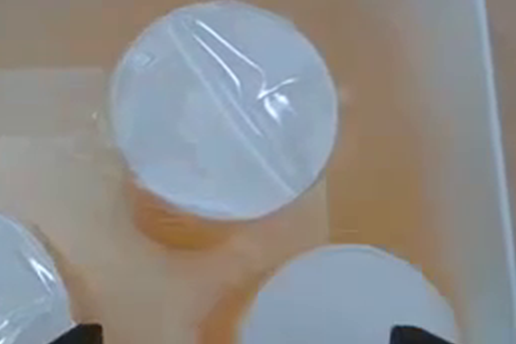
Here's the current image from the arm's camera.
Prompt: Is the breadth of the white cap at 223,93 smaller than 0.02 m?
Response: no

